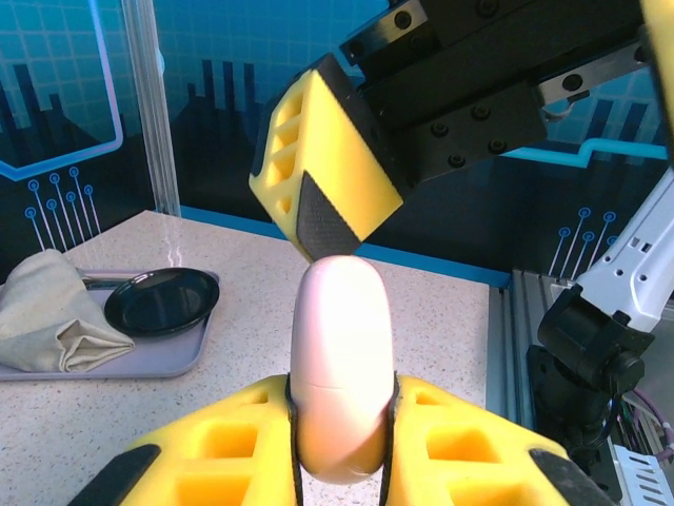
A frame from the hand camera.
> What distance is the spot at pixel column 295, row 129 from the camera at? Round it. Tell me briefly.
About 12 cm.
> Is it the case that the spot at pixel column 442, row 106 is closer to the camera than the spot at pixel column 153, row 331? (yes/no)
Yes
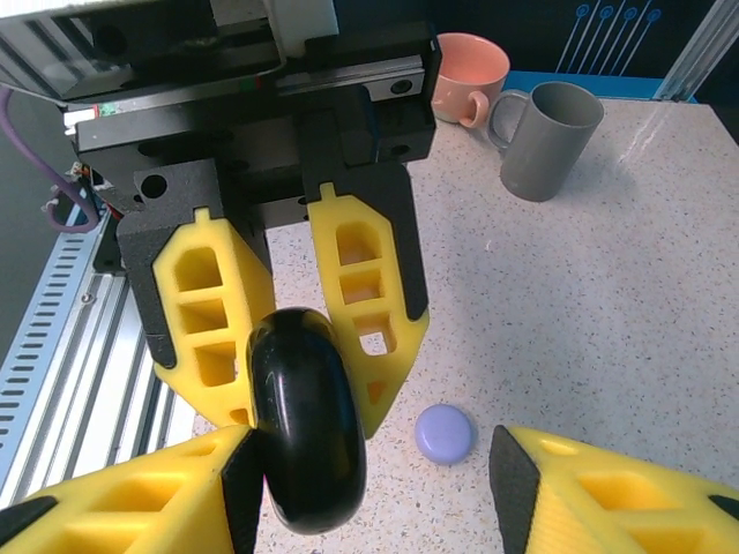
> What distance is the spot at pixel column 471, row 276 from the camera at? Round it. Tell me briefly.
About 49 cm.
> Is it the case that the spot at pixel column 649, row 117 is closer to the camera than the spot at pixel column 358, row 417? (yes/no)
No
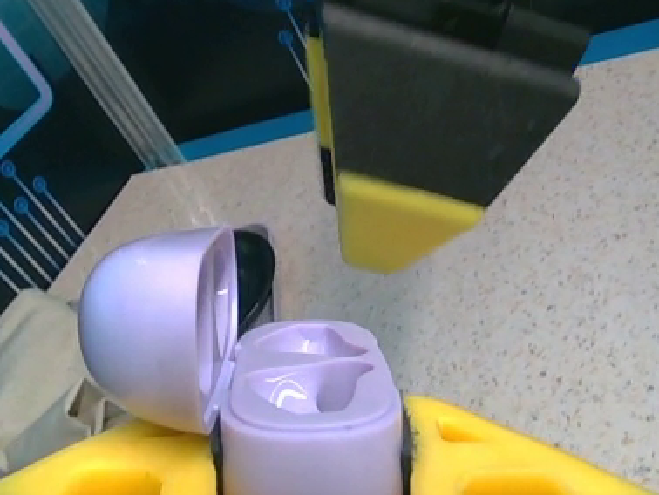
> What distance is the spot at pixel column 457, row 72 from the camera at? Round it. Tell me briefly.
About 14 cm.
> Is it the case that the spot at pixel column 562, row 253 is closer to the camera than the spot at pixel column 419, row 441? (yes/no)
No
